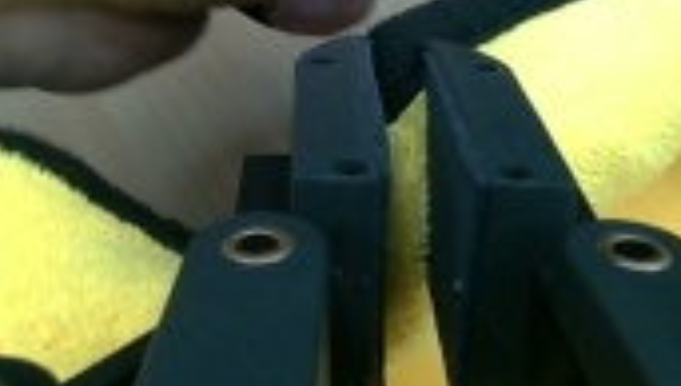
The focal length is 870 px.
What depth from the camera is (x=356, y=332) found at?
0.08 m

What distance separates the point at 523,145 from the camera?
0.08 m

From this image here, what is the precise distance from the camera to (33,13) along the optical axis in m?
0.14

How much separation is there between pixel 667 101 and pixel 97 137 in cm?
15.9

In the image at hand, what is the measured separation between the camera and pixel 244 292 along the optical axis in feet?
0.21

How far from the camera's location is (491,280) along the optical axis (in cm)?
7.8

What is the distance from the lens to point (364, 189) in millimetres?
79

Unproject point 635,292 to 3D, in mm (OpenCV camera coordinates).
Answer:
(22, 7, 65)

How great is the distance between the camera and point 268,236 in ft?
0.24

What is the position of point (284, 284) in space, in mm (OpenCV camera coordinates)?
(-4, 7, 65)

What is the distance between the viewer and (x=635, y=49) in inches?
5.64

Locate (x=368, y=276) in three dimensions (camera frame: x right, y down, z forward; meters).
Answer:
(0.003, 0.007, 0.082)

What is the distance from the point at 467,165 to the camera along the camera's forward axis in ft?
0.26
